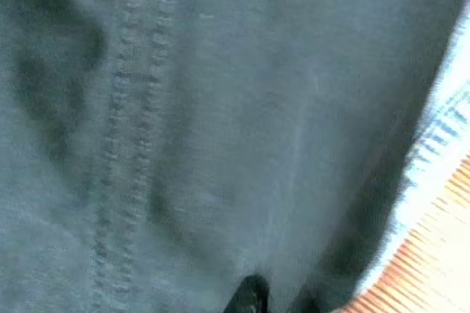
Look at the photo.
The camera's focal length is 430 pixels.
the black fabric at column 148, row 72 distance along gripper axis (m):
0.070
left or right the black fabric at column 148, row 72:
left
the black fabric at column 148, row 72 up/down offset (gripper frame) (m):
up: 0.031
